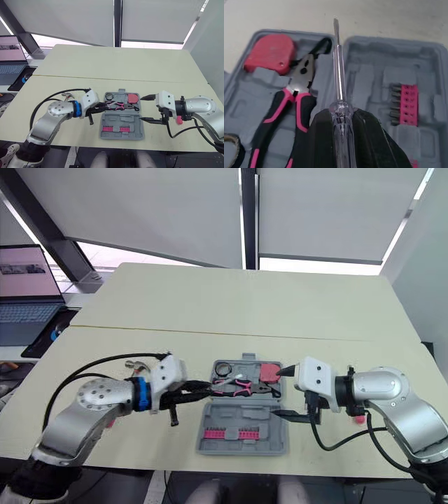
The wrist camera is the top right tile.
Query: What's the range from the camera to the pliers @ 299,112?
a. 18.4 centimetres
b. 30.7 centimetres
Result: a.
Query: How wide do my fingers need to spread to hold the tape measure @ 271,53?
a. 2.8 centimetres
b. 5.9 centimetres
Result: b.
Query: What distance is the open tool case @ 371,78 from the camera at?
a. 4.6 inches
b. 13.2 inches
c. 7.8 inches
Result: c.
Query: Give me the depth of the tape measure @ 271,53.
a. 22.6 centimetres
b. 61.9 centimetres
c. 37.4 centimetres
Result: a.
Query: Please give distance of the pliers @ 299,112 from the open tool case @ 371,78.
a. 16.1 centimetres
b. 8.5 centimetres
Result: b.
